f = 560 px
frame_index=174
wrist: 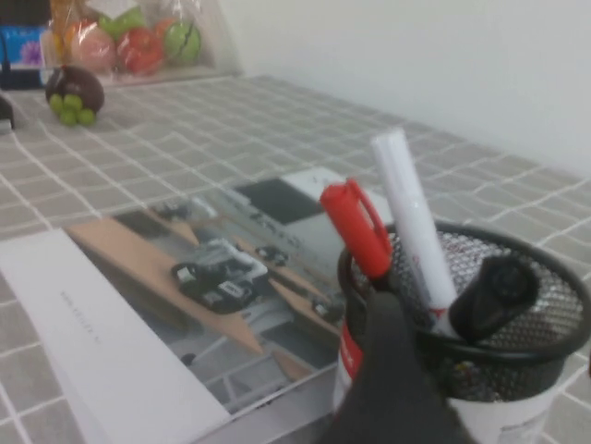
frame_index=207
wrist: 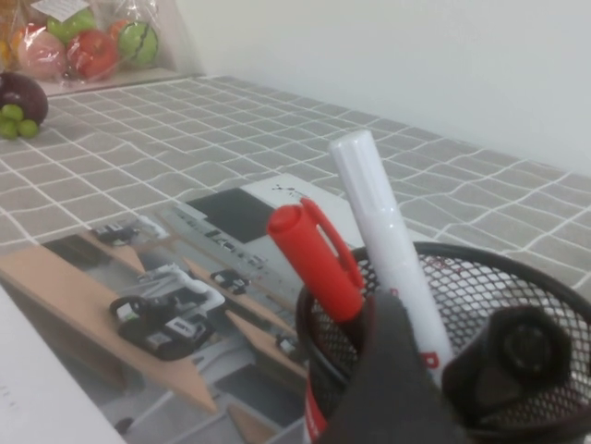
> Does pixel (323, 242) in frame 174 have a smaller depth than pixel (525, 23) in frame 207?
Yes
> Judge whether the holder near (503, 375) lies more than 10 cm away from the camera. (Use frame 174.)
Yes
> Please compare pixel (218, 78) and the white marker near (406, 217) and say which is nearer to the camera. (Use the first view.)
The white marker near (406, 217)
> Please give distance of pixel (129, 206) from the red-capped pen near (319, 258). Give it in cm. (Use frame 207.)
32.1 cm
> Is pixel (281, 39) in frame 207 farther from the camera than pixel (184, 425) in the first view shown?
Yes
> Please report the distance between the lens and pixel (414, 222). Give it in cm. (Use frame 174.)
22.2 cm
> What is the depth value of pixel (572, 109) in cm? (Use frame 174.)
61.4 cm
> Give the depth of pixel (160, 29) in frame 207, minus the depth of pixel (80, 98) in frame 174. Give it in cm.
38.2 cm
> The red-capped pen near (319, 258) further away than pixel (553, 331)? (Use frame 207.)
Yes
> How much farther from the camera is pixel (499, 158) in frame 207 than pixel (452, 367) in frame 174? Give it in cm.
42.1 cm
